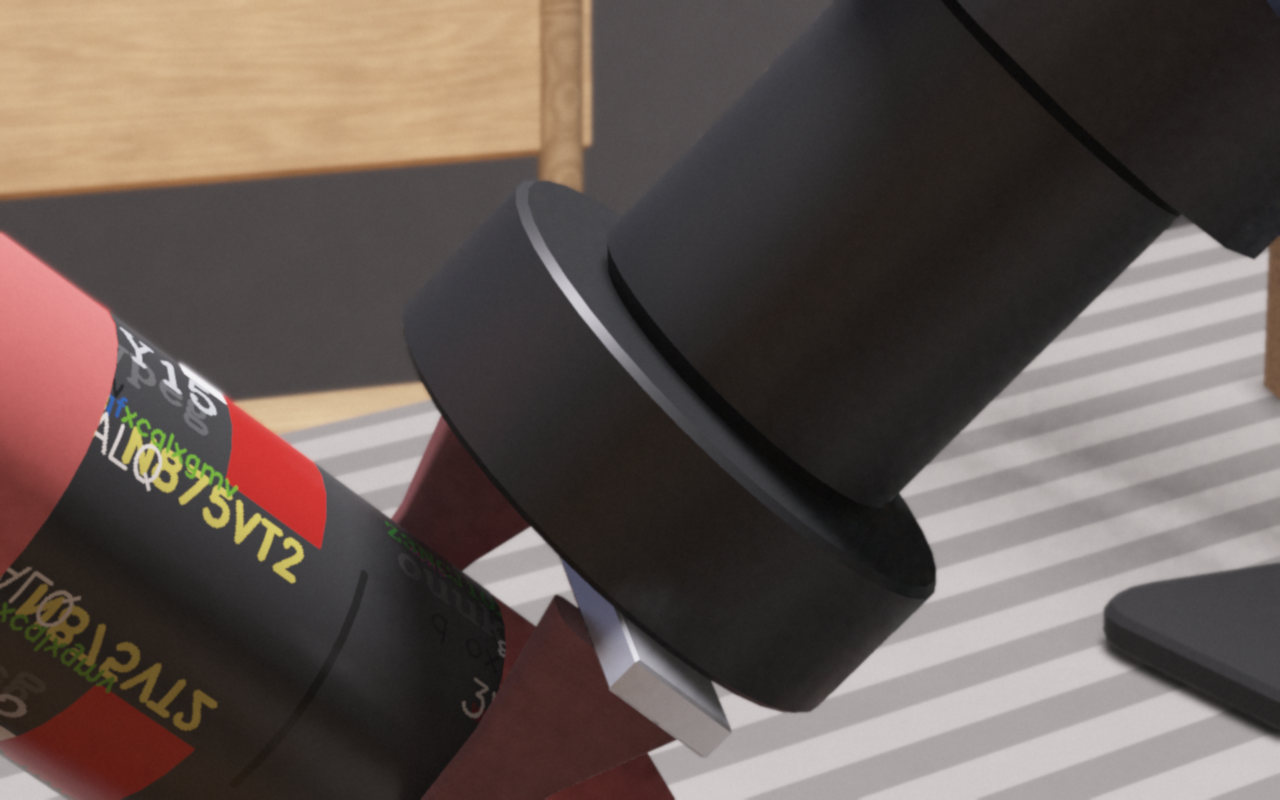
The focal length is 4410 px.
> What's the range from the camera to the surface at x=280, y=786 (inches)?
Approximately 24.3 inches.
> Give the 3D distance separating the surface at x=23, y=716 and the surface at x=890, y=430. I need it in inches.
Approximately 5.0 inches.
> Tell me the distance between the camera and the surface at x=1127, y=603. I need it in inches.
Approximately 44.8 inches.
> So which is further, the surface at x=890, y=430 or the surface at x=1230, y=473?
The surface at x=1230, y=473.
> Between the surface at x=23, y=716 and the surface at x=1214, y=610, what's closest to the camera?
The surface at x=23, y=716.
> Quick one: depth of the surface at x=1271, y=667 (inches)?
Approximately 42.7 inches.
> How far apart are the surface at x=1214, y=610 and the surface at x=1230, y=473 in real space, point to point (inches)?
Approximately 7.1 inches.
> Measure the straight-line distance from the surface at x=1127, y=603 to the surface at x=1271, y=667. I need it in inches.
Approximately 2.4 inches.
